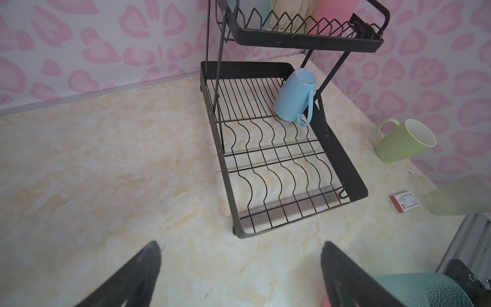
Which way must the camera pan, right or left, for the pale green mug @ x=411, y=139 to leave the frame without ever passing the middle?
left
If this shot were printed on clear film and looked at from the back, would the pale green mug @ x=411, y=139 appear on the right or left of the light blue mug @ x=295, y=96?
left
